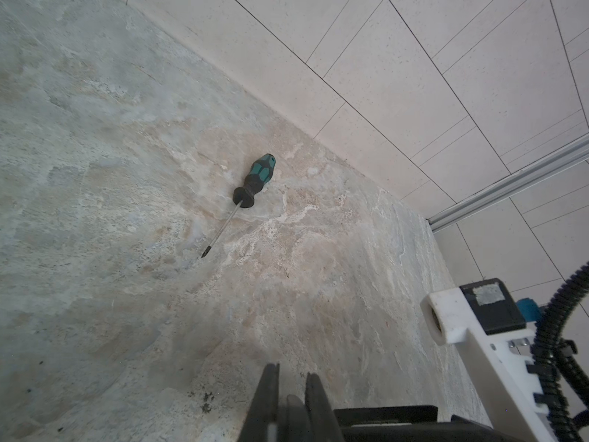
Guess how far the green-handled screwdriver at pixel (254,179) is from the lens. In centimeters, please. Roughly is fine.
27 centimetres

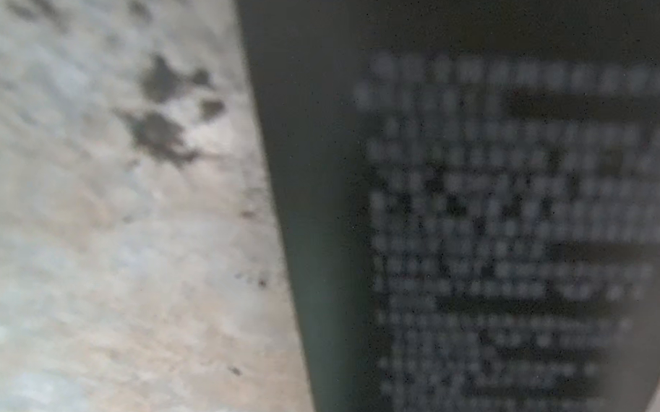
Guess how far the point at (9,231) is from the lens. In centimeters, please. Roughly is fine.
7 centimetres

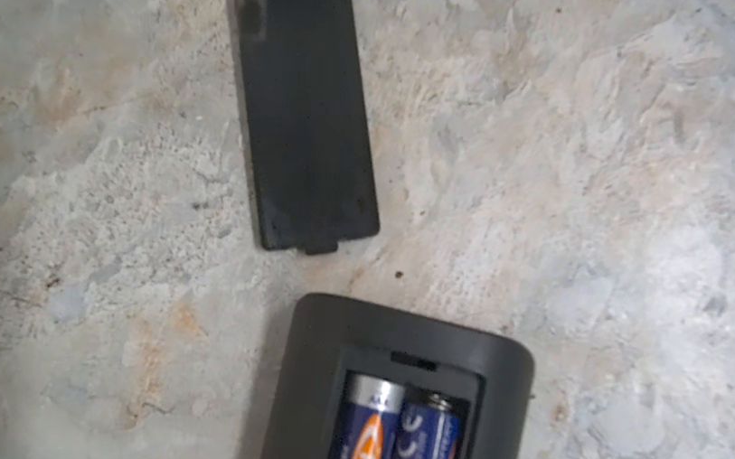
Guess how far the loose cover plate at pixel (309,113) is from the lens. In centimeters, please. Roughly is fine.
12 centimetres

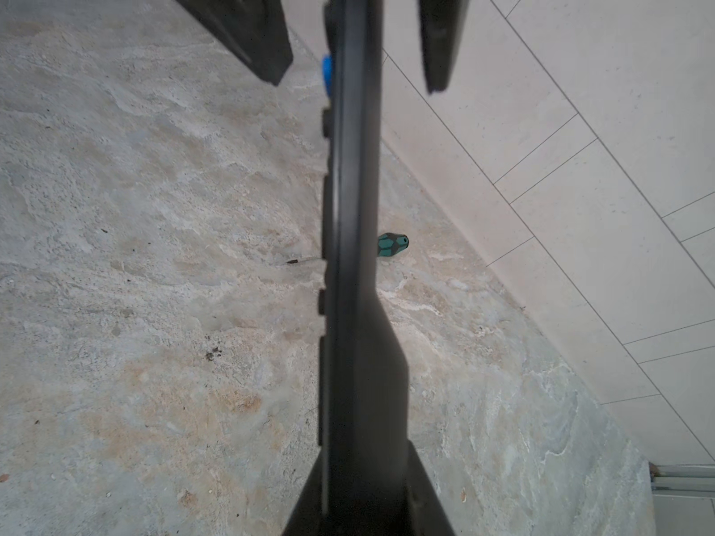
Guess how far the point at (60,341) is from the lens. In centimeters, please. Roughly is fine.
18 centimetres

